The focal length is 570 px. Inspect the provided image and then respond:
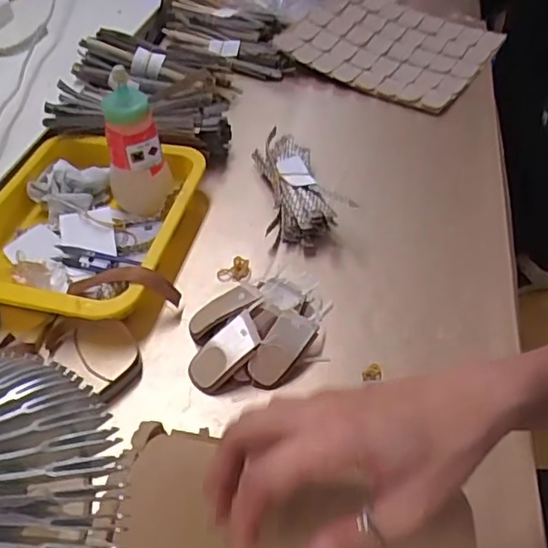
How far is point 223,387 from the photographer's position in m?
0.484

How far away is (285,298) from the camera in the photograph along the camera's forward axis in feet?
1.699

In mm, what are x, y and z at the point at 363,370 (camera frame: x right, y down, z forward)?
(77, 83, 496)

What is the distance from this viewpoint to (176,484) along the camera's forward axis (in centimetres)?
32.4

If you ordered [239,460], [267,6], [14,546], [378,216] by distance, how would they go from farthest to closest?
[267,6] > [378,216] > [239,460] > [14,546]

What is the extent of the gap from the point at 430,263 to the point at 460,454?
14.26 inches

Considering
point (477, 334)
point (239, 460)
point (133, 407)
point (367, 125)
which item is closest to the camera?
point (239, 460)

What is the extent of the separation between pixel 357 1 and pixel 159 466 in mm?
883

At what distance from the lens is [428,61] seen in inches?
33.89

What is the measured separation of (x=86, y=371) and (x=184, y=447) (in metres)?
0.181

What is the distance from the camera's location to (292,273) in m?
0.551

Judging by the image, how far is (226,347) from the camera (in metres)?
0.484

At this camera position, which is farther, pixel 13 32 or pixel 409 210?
pixel 13 32

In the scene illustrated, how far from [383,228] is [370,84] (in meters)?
0.283

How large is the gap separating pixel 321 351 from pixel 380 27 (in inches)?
25.17

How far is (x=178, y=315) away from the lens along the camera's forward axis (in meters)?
0.545

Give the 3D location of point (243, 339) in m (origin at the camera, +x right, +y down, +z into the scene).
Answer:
(-0.026, 0.055, 0.486)

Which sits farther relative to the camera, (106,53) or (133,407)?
(106,53)

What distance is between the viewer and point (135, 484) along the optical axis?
0.317m

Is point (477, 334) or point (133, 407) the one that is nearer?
point (133, 407)

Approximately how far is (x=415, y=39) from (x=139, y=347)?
674 millimetres

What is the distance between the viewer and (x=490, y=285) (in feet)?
1.854

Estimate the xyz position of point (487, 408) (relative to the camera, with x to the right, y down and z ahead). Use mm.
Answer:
(100, 63, 270)
